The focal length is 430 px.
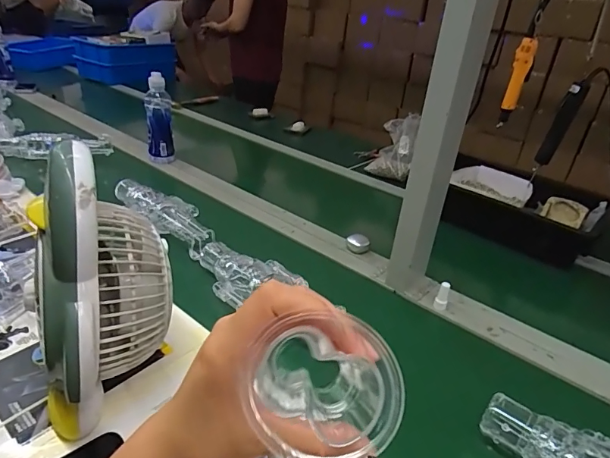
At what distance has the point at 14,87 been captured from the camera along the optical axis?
1.805 meters

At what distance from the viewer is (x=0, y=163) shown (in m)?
0.988

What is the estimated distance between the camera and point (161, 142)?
1194mm

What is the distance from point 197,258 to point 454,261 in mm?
606

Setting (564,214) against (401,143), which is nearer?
(564,214)

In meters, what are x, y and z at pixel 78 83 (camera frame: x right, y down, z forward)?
(-1.186, -0.759, 2.231)

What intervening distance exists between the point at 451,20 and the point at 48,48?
2425 mm

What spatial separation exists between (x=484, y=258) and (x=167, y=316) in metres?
0.770

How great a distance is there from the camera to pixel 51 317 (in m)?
0.420

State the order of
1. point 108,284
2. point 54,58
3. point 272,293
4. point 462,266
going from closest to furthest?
point 272,293 → point 108,284 → point 462,266 → point 54,58

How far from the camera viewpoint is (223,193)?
3.807 ft

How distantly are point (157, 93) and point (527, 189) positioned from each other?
99.9 centimetres

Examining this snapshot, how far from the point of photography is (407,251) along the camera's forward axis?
2.446 feet

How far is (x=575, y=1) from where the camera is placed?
7.593 feet

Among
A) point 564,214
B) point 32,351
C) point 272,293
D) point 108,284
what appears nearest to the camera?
point 272,293

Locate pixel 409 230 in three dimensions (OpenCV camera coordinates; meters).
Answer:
(0.178, 0.003, 0.731)

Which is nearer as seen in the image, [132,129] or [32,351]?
[32,351]

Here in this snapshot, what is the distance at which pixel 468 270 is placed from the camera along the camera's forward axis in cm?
101.9

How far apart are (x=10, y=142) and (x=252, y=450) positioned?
4.180 ft

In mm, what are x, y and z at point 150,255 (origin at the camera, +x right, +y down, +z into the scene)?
(-174, 30, 479)

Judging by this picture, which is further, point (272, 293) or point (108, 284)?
point (108, 284)

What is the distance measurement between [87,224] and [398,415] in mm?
342

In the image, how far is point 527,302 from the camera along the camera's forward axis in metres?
0.971
